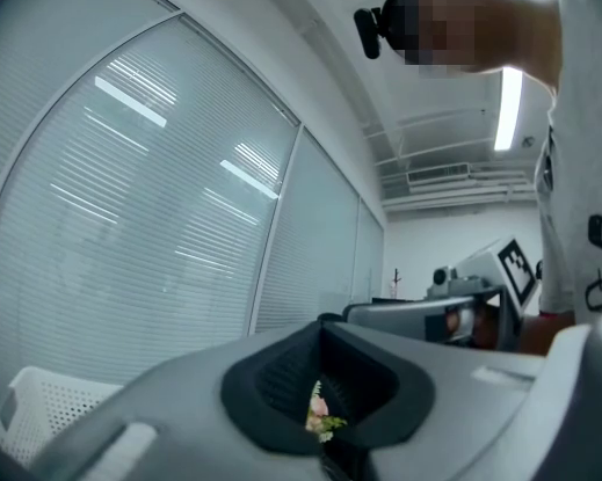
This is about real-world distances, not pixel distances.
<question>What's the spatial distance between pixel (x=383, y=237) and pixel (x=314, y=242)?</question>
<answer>about 1.69 meters</answer>
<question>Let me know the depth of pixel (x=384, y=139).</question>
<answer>about 2.14 meters</answer>
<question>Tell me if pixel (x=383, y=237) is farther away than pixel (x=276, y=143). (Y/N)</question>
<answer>Y</answer>
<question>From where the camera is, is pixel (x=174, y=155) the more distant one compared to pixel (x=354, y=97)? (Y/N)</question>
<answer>N</answer>
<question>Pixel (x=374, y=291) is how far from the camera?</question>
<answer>about 2.14 meters</answer>
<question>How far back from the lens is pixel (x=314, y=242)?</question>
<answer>about 1.31 meters</answer>
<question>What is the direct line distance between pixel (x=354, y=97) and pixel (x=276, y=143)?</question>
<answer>about 1.67 meters</answer>
